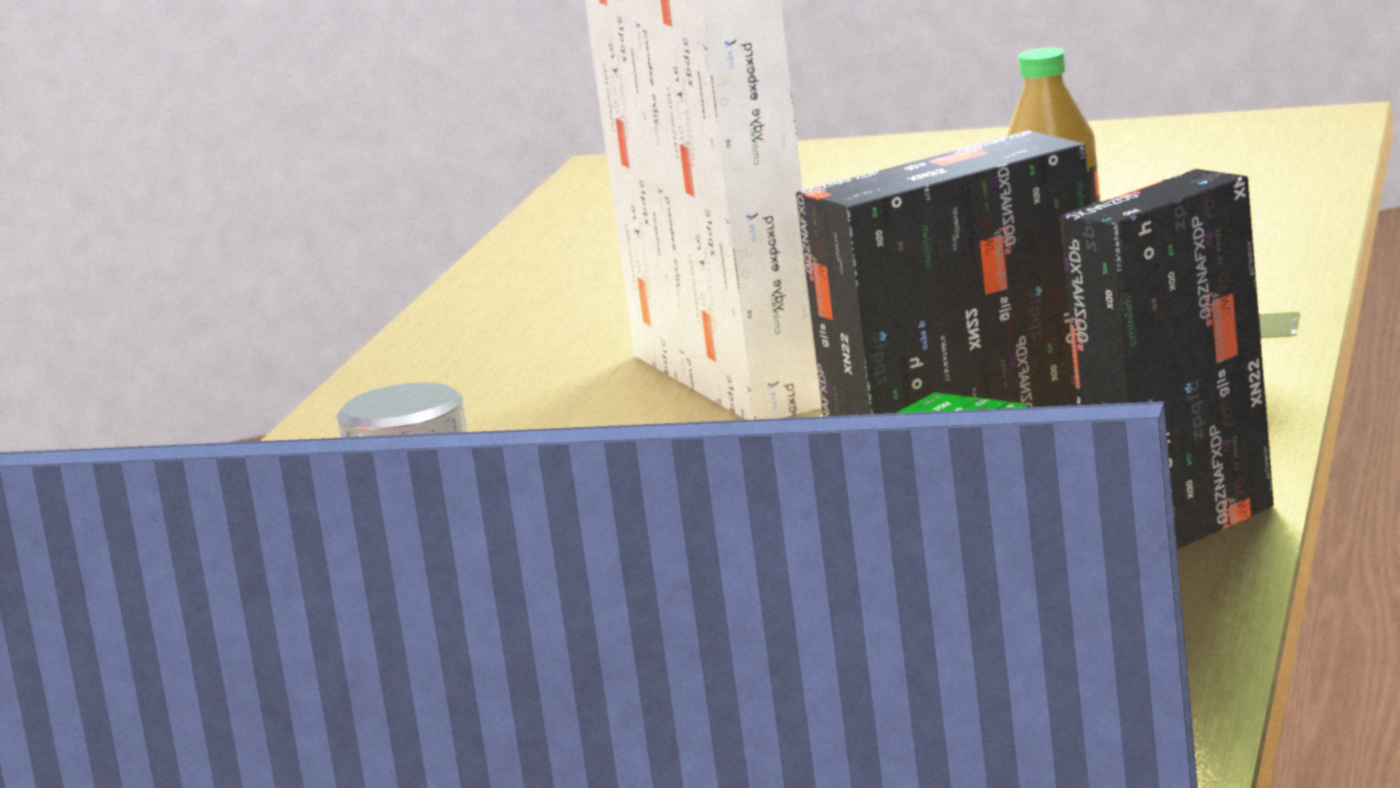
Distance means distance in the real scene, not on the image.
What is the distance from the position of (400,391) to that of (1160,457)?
32.14 inches

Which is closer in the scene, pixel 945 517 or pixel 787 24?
pixel 945 517

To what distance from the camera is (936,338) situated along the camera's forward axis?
6.332ft

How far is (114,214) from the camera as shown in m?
4.99

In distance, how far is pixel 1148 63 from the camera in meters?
5.38

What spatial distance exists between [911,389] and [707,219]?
0.835ft

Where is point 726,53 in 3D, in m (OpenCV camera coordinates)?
(0.017, -0.214, 2.062)

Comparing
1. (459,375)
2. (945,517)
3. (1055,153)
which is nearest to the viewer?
(945,517)

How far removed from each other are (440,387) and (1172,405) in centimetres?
42.8

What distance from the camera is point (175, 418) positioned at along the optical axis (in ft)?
16.71

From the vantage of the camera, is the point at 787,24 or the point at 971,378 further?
the point at 787,24

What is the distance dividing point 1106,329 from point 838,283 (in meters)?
0.20

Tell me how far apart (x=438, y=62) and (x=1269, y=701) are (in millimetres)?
3580

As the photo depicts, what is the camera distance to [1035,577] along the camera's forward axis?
3.951 feet

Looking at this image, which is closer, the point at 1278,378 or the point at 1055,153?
the point at 1055,153

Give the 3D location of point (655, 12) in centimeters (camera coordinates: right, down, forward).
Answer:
(-2.9, -24.7, 212.4)

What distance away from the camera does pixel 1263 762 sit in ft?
5.11

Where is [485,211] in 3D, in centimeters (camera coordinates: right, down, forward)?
(-33.7, -28.7, 514.2)

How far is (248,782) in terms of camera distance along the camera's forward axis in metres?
1.31

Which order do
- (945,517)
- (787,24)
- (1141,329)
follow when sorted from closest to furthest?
(945,517) → (1141,329) → (787,24)

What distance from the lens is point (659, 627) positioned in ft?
4.09

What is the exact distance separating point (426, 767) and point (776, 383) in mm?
866

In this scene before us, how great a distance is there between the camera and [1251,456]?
1.85 metres
